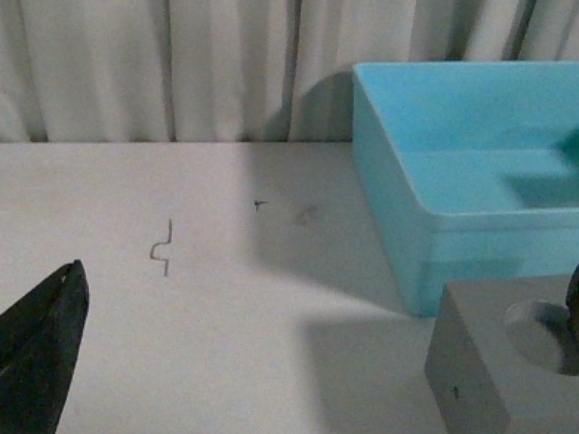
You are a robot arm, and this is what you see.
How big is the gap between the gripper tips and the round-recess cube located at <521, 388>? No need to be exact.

9 inches from the fingertips.

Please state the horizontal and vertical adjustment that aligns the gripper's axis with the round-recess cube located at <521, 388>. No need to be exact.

You'd move 5 inches right and 7 inches down.

